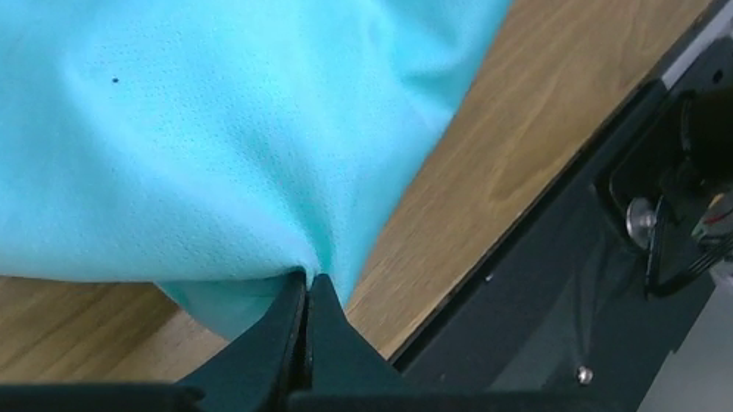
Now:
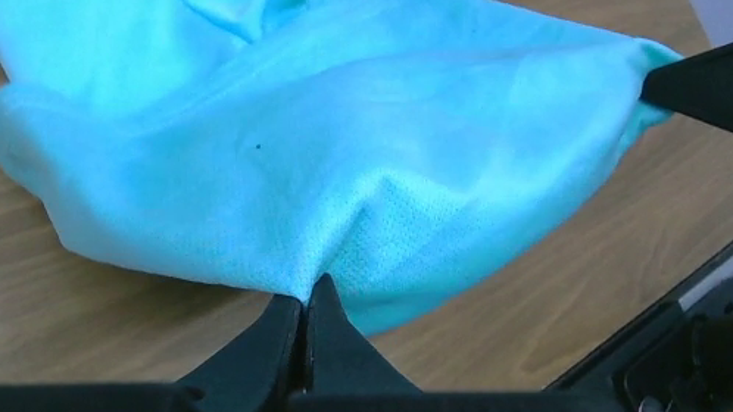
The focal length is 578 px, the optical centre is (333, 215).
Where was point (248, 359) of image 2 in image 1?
on the gripper
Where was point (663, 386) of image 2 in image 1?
[651, 183]
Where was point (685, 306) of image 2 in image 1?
[669, 84]
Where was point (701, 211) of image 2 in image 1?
out of view
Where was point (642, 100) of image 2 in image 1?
moved
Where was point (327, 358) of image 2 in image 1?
on the gripper
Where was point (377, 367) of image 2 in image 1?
on the gripper
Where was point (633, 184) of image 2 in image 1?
out of view
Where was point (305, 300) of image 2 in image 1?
on the gripper
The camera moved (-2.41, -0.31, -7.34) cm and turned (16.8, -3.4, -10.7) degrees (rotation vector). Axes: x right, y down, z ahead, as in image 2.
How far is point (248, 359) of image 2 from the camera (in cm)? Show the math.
In image 1: it moves with the camera, so can't triangulate
Depth ≈ 9.0 cm
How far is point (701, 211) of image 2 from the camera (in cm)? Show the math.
In image 1: out of view, so can't triangulate
Depth ≈ 48.7 cm
